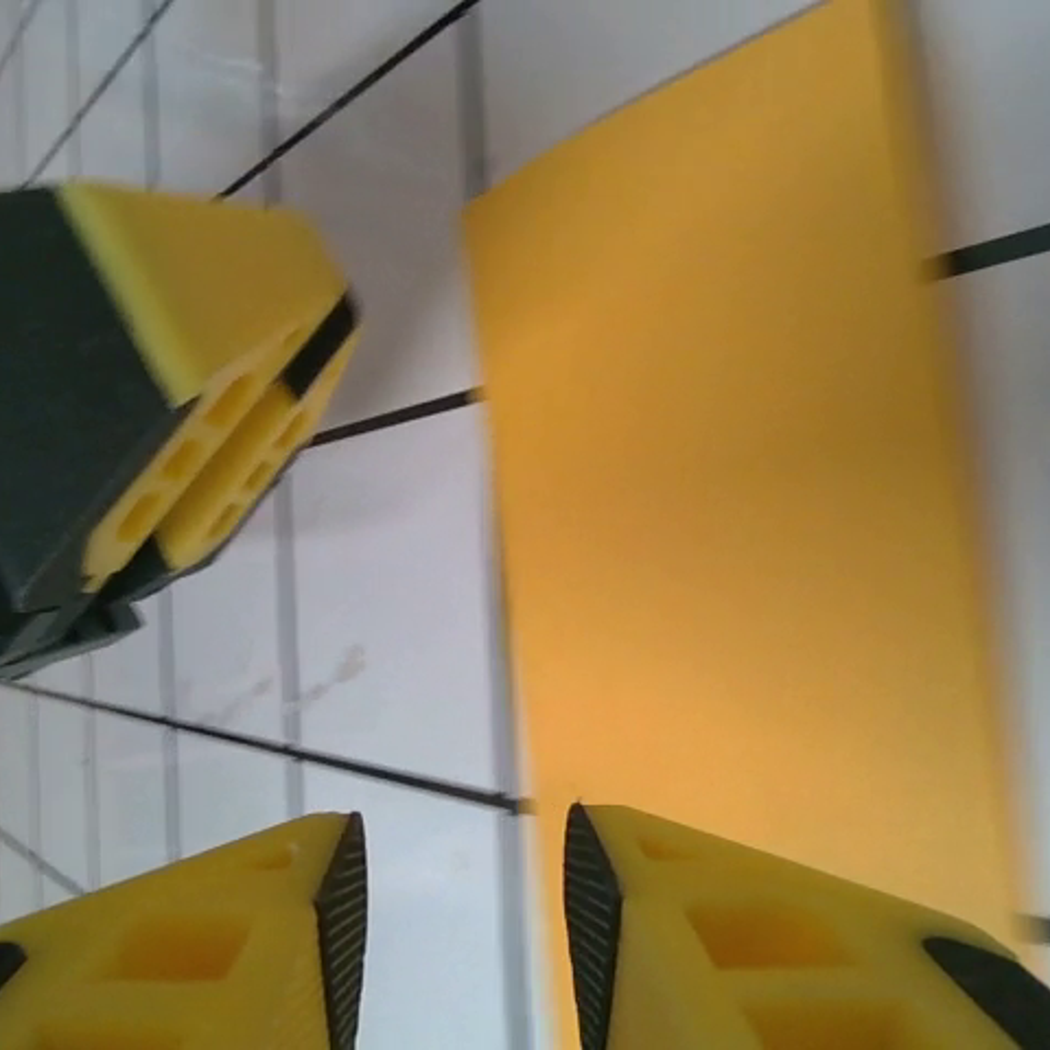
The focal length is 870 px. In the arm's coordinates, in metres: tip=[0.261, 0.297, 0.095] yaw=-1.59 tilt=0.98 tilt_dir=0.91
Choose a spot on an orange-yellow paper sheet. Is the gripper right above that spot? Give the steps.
Orange-yellow paper sheet: pixel (742, 545)
Going straight down, the gripper lands at: (843, 748)
Offset right in the image ≈ -0.018 m
Offset up in the image ≈ 0.035 m
Image right, in the arm's axes = (cos(yaw), sin(yaw)) = (cos(-1.59), sin(-1.59)) = (-0.019, -1.000)
Image up, in the arm's axes = (-sin(yaw), cos(yaw)) = (1.000, -0.019)
Move = offset right * image right + offset up * image up = -0.018 * (-0.019, -1.000) + 0.035 * (1.000, -0.019) = (0.035, 0.017) m
Goal = tip + move = (0.261, 0.297) + (0.035, 0.017) = (0.296, 0.314) m
Distance to move = sqrt(0.035^2 + 0.017^2) = 0.039 m
Lined up (within 0.02 m)? 0.039 >= 0.02, so no
